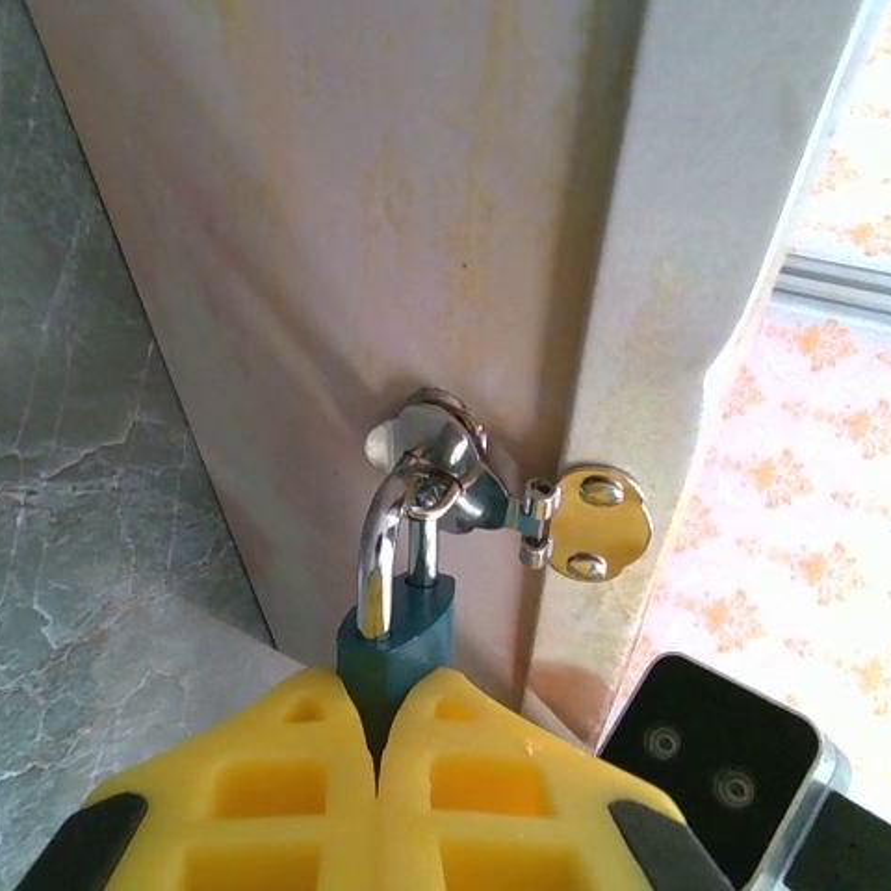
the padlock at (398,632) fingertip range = 1.6 centimeters
